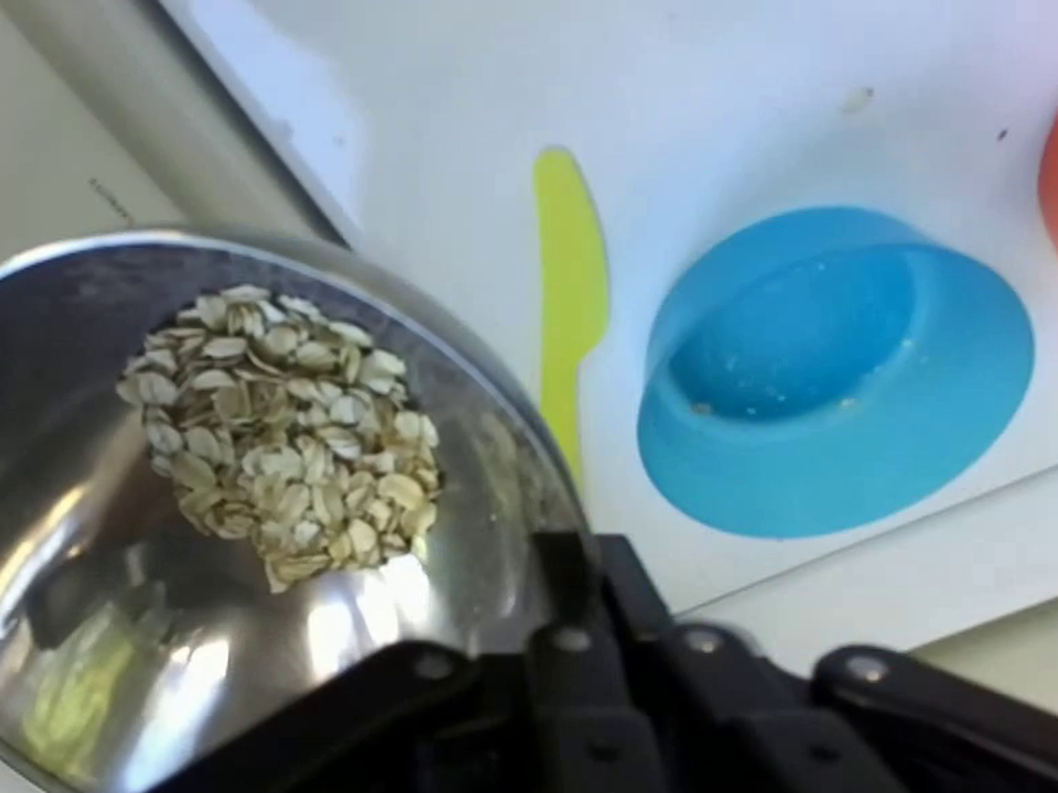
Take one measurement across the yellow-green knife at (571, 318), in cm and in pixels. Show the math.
Physical span ~ 2.3 cm
Edges: (541, 319), (607, 317)
Apparent span = sqrt((607 - 541)**2 + (319 - 317)**2) = 66 px
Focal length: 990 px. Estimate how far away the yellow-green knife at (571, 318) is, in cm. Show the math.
Depth = focal length * physical span / apparent span = 990 * 2.3 / 66 = 34.5 cm
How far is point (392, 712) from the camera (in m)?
0.11
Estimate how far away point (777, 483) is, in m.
0.37
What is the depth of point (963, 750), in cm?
10.8
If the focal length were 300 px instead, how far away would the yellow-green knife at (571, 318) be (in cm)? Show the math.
Depth = focal length * physical span / apparent span = 300 * 2.3 / 66 = 10.5 cm
